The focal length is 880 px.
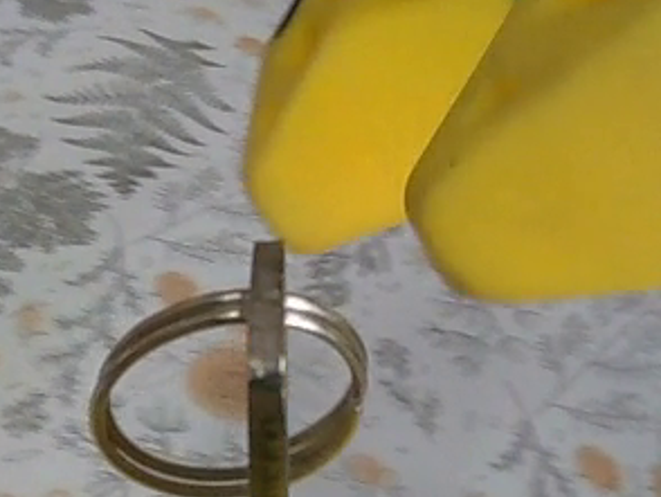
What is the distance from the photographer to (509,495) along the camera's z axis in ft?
1.205

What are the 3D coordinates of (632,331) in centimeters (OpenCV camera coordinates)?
(15.3, 4.2, 45.8)

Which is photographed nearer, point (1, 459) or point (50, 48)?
point (1, 459)

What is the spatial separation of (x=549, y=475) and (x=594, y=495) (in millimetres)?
20

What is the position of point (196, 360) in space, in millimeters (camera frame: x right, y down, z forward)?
(-58, 48, 375)

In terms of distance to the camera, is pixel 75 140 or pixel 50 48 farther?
pixel 50 48

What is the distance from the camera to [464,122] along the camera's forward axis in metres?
0.084

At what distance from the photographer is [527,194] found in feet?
0.268

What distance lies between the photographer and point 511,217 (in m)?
0.083

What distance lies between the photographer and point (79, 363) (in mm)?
359

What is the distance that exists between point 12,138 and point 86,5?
146mm

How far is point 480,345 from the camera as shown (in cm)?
42.4

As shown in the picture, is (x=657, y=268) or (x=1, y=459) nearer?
(x=657, y=268)

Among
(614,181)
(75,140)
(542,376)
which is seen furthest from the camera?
(75,140)

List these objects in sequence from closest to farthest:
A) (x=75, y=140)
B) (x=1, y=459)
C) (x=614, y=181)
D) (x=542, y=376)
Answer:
(x=614, y=181) < (x=1, y=459) < (x=542, y=376) < (x=75, y=140)

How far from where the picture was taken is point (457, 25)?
13.7cm

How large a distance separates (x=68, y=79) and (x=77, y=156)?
0.070 m

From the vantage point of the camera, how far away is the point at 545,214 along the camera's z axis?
0.082 meters

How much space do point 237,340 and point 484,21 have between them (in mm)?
269

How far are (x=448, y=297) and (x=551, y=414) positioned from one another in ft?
0.248

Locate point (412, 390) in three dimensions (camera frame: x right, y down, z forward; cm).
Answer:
(3.6, 6.3, 39.4)

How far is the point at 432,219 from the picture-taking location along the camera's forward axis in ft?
0.281
